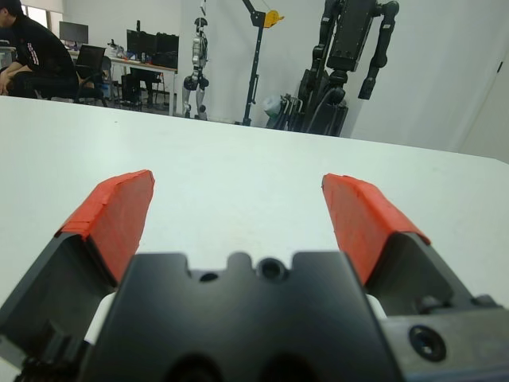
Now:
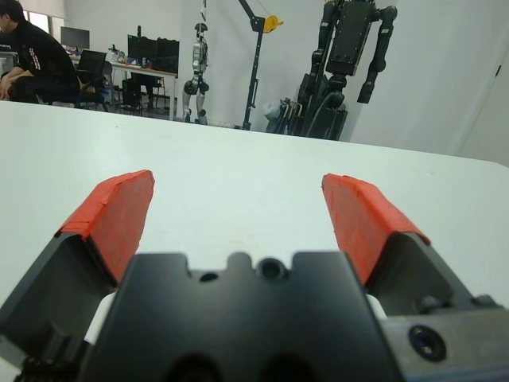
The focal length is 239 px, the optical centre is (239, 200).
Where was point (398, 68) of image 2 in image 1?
[398, 64]
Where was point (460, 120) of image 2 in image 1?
[461, 117]
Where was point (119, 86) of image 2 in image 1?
[118, 81]
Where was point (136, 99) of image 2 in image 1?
[135, 94]
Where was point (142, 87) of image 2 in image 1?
[142, 82]
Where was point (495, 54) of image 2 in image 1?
[496, 50]
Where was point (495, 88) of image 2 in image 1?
[497, 85]
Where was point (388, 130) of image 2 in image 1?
[389, 126]
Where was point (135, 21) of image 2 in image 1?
[134, 16]
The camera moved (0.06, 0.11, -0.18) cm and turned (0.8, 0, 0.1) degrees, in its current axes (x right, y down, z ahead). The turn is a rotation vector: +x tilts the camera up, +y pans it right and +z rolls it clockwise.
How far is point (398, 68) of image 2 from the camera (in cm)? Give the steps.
In image 1: (398, 64)
Lens distortion: small
Corrected for the turn = (398, 64) rotated by (-0.8, 0, -0.1) degrees = (397, 68)
Shift in x = 397 - 398 = -1 px, too small to triangulate
Depth: about 242.2 cm
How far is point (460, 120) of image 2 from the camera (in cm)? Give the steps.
In image 1: (461, 117)
Lens distortion: too large to triangulate
Depth: about 254.7 cm
